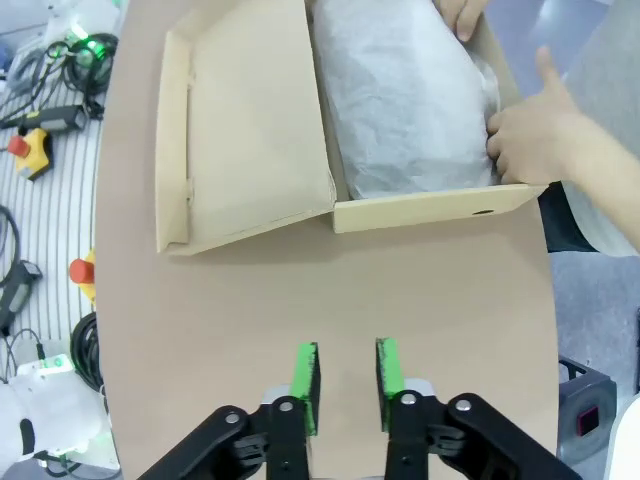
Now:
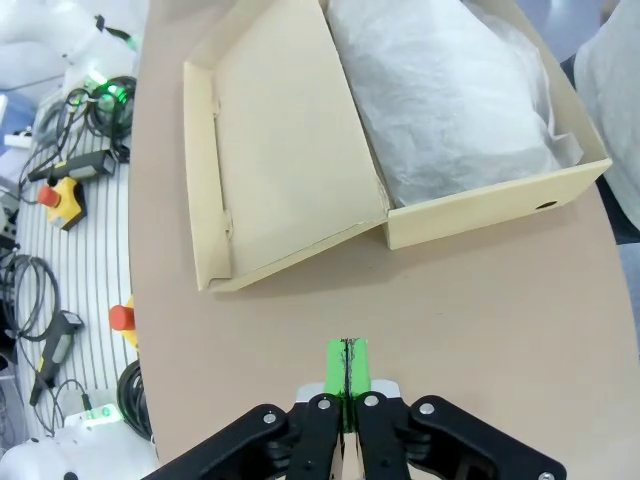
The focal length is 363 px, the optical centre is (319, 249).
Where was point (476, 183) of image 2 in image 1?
[421, 184]
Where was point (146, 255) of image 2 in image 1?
[110, 214]
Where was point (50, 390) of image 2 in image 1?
[5, 339]
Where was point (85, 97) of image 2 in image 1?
[64, 50]
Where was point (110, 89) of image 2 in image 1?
[89, 44]
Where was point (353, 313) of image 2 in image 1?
[297, 287]
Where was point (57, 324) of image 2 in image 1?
[16, 273]
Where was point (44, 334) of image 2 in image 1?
[2, 282]
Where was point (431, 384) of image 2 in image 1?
[361, 358]
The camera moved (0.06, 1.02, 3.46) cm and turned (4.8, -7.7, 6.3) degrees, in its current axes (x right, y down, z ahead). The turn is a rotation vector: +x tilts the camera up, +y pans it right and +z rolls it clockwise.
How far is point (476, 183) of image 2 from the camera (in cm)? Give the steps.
Same point in image 1: (421, 184)
Lens distortion: too large to triangulate
Estimated depth: about 29.9 cm
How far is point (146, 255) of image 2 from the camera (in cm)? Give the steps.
Same point in image 1: (110, 214)
Lens distortion: too large to triangulate
Estimated depth: about 44.1 cm
